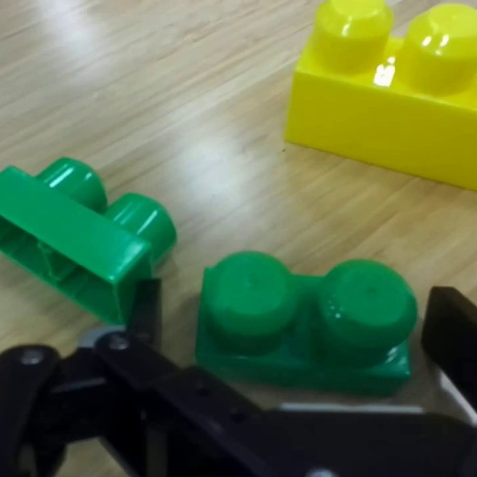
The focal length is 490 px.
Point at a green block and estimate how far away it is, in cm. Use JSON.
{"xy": [305, 330], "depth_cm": 13.8}
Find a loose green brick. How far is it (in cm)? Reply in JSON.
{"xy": [69, 231], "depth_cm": 15.0}
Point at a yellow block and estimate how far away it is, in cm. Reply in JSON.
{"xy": [430, 132], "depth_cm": 17.5}
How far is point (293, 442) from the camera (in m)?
0.08
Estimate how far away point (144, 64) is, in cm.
23.7
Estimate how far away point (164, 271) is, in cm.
17.5
